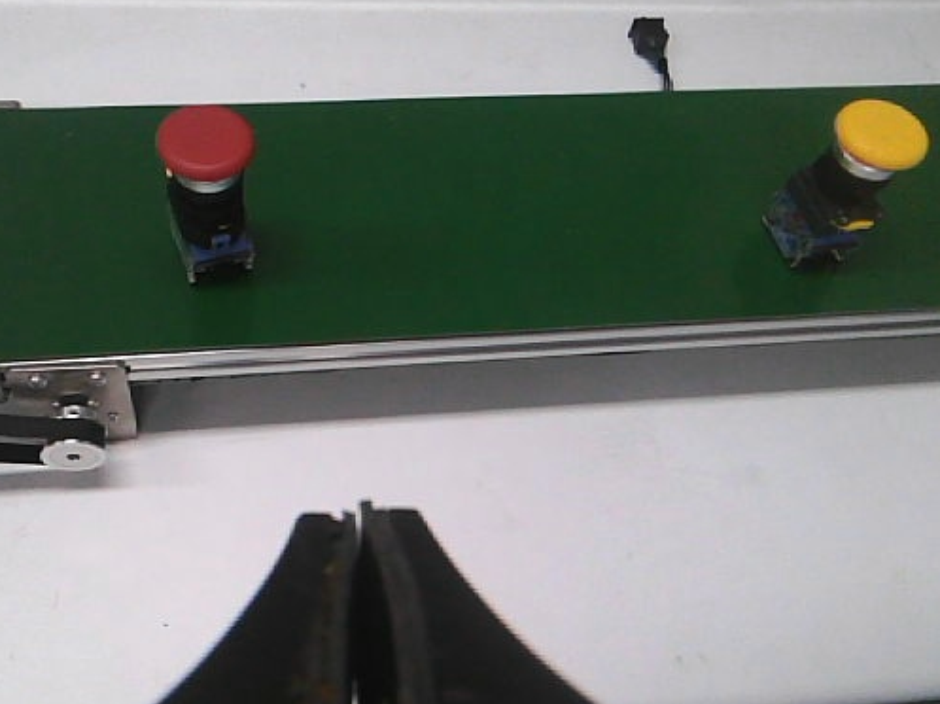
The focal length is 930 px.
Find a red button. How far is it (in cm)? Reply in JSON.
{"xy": [207, 140], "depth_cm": 35.3}
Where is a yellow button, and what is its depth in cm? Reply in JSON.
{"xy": [878, 131], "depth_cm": 39.1}
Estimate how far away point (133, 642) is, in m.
0.397
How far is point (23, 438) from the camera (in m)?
0.391
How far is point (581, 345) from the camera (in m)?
0.417
